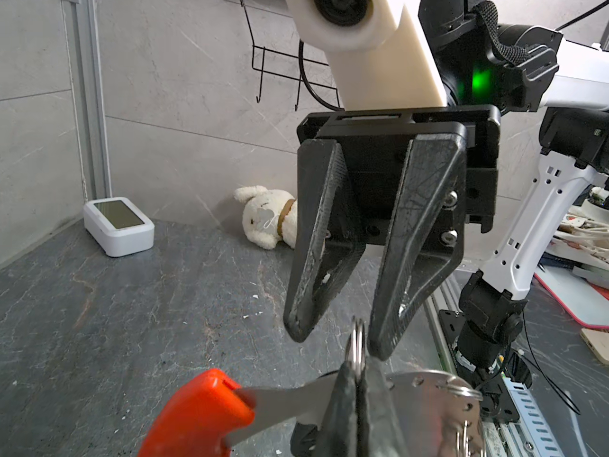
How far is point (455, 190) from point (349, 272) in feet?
0.21

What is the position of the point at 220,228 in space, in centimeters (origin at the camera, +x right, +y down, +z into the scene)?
(-19.5, -0.4, 82.9)

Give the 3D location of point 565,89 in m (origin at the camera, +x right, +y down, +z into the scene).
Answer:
(0.273, -0.135, 0.281)

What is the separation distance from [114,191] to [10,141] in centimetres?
23.3

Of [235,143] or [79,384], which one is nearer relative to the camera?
[79,384]

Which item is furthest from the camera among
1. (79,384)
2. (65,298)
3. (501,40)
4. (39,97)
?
(39,97)

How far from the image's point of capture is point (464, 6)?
180mm

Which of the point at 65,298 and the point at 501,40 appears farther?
the point at 65,298

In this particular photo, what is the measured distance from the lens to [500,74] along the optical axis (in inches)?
7.91

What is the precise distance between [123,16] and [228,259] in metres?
0.47

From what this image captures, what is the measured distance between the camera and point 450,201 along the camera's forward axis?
0.14 meters

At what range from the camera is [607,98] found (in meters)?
0.31

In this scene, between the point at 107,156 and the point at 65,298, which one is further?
the point at 107,156

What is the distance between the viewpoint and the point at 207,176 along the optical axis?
2.543 feet

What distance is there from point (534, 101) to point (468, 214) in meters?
0.15

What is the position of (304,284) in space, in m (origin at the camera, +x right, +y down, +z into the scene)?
(0.001, 0.019, 0.121)

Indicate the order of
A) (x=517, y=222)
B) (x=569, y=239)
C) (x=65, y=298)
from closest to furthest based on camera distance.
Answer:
(x=517, y=222) → (x=65, y=298) → (x=569, y=239)

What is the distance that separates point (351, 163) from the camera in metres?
0.15

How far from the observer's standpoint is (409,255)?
0.11 meters

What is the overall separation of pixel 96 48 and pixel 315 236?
75.0 centimetres

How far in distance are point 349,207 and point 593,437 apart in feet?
1.80

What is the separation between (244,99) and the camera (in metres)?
0.68

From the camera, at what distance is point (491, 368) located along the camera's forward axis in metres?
0.49
